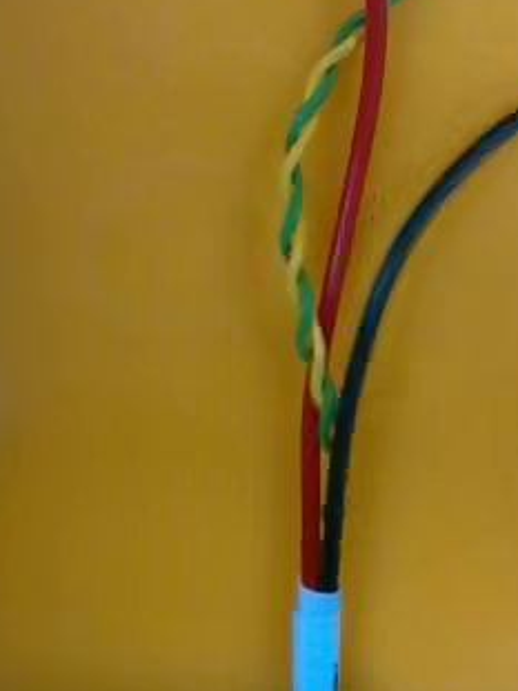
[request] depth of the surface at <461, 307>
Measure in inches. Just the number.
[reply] 3.4
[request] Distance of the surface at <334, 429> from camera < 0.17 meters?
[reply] Yep.
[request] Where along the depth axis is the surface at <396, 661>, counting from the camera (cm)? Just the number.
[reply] 9.8
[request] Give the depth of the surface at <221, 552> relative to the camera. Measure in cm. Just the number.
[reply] 9.5
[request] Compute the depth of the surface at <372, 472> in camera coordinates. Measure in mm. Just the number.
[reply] 92
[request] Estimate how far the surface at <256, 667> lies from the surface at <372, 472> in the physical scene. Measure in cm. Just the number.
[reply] 2.7
